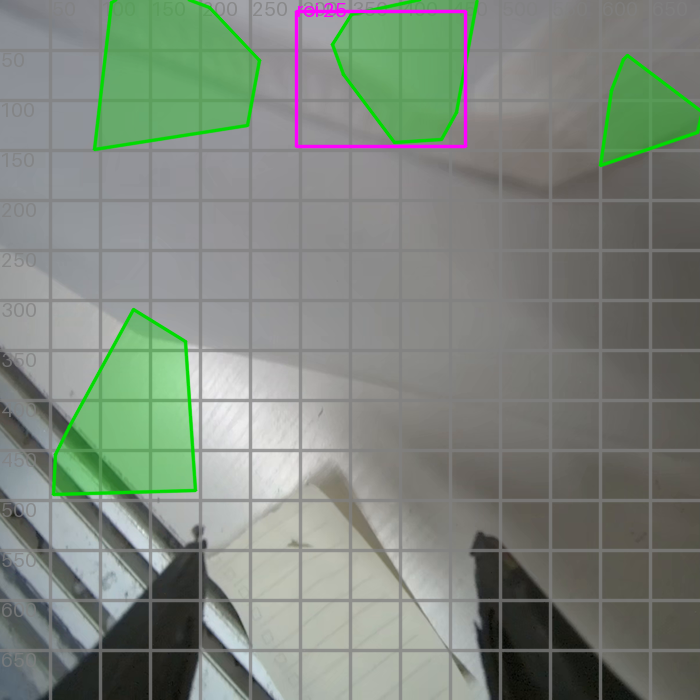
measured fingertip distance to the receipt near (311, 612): 102 mm.
